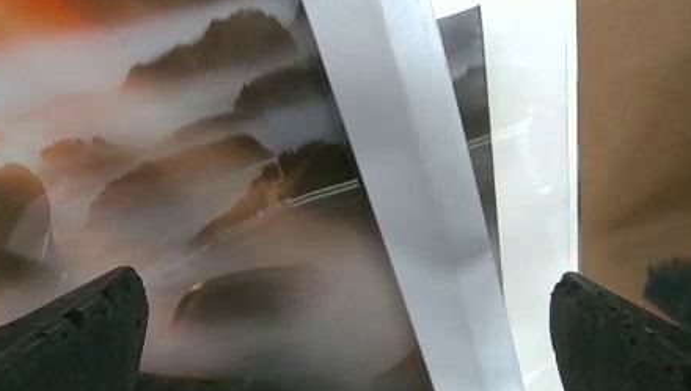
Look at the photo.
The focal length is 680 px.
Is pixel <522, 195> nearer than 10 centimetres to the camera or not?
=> No
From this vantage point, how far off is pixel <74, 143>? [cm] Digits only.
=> 16.0
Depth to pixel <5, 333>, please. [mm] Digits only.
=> 104
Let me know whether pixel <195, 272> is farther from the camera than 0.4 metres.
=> No
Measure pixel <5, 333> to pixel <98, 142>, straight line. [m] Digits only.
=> 0.066
